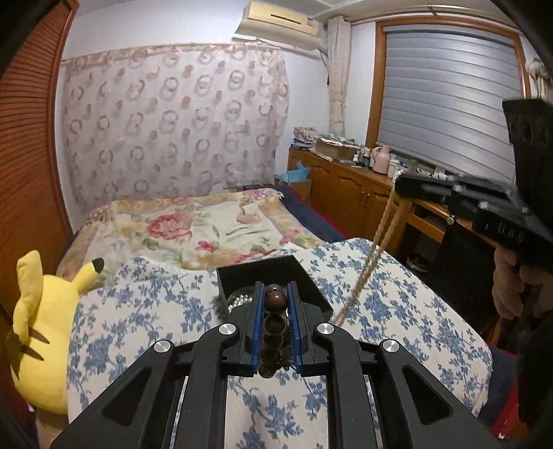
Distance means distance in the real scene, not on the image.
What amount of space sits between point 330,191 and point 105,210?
1758 millimetres

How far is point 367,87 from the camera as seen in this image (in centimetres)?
160.7

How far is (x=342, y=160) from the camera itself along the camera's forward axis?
1.714 meters

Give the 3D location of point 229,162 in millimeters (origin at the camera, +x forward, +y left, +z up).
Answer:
(2038, 475, 736)

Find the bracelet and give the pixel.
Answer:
(275, 301)

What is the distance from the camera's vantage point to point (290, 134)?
86.78 inches

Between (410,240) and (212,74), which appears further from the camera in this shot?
(212,74)

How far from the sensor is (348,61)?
5.290 ft

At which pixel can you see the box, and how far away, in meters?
(304, 276), 0.323 meters

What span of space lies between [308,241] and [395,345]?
3.140 ft

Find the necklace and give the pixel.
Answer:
[374,249]

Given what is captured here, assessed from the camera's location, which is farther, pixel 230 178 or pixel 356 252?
pixel 230 178

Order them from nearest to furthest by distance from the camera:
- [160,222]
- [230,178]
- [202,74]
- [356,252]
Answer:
[356,252], [160,222], [202,74], [230,178]

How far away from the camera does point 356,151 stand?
1.777 meters

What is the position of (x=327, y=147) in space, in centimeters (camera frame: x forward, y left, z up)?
(178.2, -46.0, 79.7)

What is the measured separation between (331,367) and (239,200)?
1.368m

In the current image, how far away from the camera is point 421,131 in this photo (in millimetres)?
1335

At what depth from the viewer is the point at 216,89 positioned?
1.596 meters

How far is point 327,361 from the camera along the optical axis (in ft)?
0.217

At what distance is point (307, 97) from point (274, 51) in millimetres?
666
